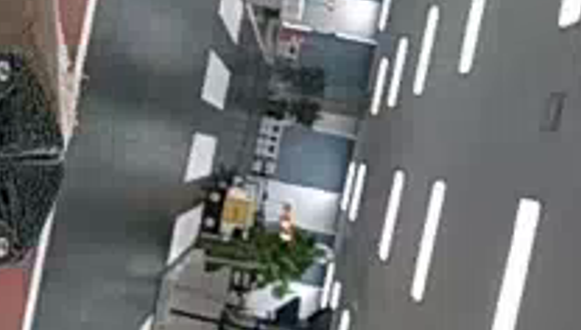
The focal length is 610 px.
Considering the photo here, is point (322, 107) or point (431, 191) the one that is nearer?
point (431, 191)

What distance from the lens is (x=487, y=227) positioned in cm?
481.9

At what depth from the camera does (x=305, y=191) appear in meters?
14.13

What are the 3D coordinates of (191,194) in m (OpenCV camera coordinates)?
(-1.204, 0.351, 7.288)

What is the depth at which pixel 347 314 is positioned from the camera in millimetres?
10930

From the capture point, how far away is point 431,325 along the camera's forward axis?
5829mm

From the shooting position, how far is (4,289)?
8.991 feet

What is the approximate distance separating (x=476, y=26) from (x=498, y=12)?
688 millimetres

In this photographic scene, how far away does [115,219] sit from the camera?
14.088 feet

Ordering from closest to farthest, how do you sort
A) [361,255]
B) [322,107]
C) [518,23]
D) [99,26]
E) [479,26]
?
1. [99,26]
2. [518,23]
3. [479,26]
4. [361,255]
5. [322,107]

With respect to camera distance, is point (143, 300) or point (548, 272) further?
point (143, 300)

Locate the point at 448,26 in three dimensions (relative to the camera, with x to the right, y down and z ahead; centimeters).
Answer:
(200.2, -176.7, 778.7)

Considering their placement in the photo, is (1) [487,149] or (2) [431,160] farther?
(2) [431,160]

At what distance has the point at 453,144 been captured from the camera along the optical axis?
627.8 cm

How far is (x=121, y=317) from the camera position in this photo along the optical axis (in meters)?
4.97

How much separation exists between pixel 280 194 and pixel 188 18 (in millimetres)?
9157

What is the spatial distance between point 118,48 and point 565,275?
9.382ft

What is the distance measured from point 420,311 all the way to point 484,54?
8.703 feet

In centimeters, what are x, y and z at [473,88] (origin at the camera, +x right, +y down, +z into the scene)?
(177.7, -75.3, 598.1)

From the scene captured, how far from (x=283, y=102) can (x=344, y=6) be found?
2.53 m

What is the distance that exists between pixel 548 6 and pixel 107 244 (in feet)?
11.78

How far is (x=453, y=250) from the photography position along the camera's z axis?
555.4cm

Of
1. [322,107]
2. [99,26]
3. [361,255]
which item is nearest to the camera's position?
[99,26]
